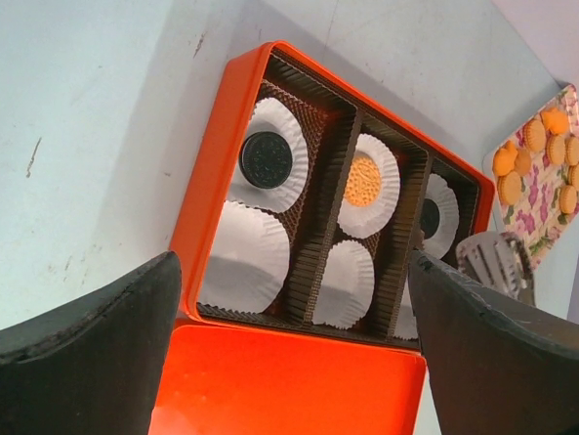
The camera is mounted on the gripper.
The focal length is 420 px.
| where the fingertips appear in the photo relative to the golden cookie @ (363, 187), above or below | Below |
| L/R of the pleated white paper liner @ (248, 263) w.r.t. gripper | Left |
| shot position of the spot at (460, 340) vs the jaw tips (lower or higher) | Lower |
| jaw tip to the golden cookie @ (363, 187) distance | 26.4 cm |
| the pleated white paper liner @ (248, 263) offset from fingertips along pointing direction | 10.4 cm |
